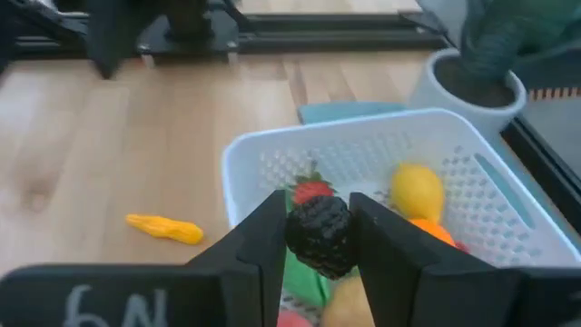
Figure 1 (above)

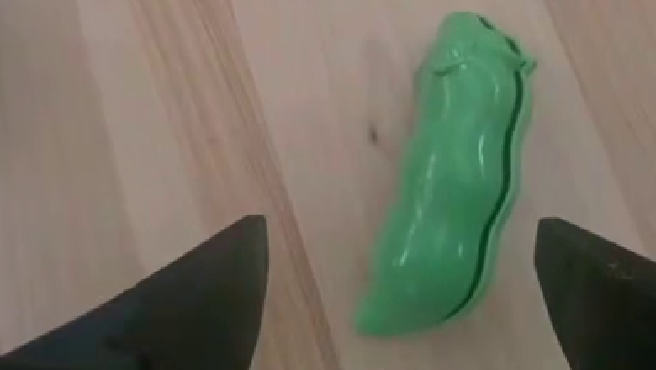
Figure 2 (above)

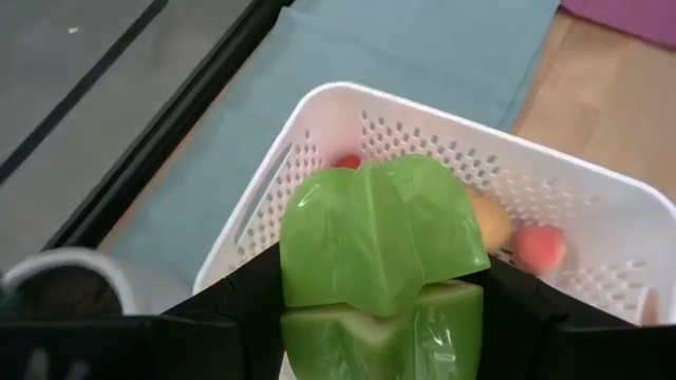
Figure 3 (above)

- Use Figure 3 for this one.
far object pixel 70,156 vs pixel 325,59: Pixel 70,156
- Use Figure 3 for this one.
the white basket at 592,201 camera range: 7.1 inches
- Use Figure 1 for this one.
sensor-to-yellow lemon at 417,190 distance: 9.7 inches
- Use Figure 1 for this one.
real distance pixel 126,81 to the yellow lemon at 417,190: 13.7 inches
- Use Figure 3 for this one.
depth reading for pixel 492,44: 11.6 inches
